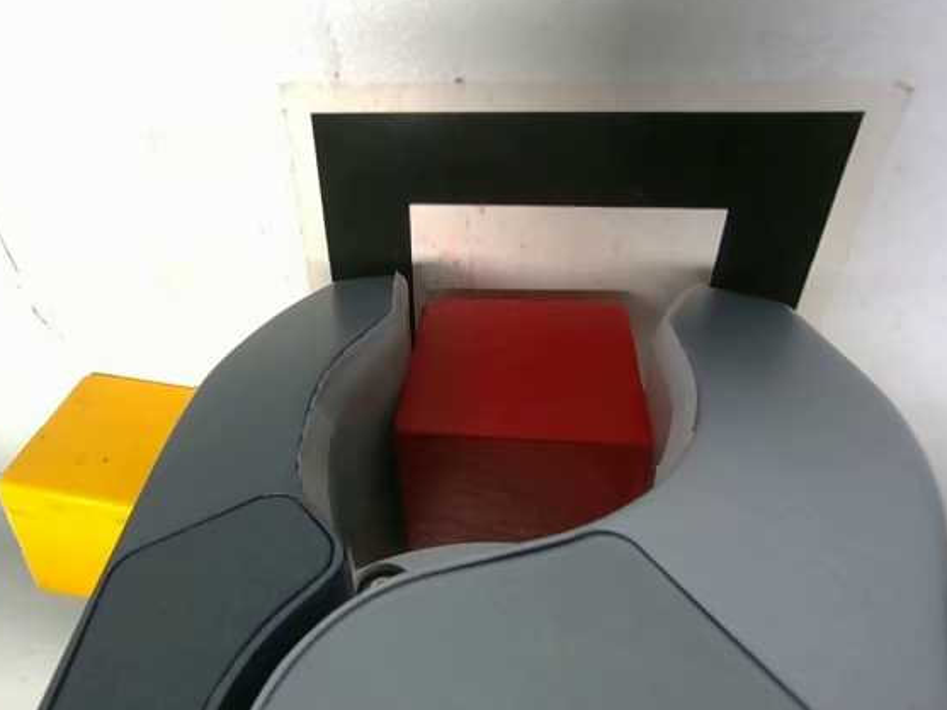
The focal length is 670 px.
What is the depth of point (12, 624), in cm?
26.3
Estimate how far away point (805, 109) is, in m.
0.114
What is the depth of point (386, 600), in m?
0.059
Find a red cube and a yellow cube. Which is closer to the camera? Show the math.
Red cube: pixel (526, 413), depth ≈ 10.9 cm
Yellow cube: pixel (90, 476), depth ≈ 14.7 cm
Comparison: 10.9 < 14.7
Answer: red cube
